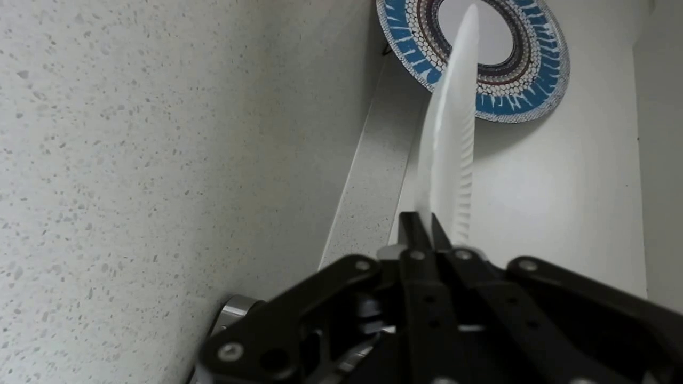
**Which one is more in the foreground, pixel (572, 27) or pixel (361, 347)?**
pixel (361, 347)

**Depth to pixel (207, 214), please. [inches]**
13.8

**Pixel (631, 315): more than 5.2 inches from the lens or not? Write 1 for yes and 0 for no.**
0

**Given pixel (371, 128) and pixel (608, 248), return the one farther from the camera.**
pixel (371, 128)

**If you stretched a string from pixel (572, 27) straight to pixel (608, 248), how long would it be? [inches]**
19.7

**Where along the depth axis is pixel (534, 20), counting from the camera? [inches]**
32.2

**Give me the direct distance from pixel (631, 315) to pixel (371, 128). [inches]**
27.6

